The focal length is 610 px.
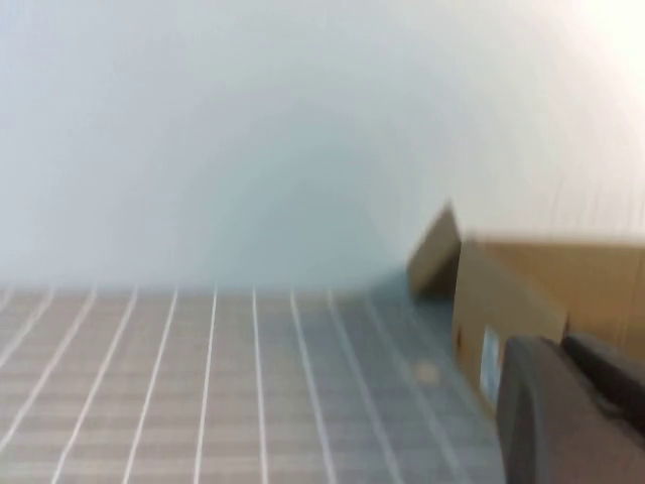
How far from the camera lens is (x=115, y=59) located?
0.64 metres

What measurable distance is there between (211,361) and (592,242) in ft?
1.30

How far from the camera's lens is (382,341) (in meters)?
0.69

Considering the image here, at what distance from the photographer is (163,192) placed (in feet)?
2.30

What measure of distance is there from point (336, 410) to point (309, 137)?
0.32 meters

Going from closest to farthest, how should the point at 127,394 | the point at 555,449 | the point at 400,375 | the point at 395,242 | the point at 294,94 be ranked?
the point at 555,449, the point at 127,394, the point at 400,375, the point at 294,94, the point at 395,242

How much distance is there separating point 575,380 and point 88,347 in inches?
23.85

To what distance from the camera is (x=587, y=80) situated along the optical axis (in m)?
0.73

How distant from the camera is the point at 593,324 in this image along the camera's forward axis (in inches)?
24.97

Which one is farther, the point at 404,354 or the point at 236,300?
the point at 236,300

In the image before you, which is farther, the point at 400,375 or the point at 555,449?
the point at 400,375

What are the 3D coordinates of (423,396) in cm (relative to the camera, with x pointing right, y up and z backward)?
(9.8, -13.3, -57.6)

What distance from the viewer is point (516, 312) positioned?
47.1 cm

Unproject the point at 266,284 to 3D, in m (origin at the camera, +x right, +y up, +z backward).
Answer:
(-0.066, -0.037, -0.767)

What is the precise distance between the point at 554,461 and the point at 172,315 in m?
0.68

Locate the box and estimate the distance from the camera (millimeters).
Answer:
[564, 282], 618 millimeters

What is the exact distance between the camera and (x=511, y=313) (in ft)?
1.57

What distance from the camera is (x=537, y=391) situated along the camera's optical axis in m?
0.09
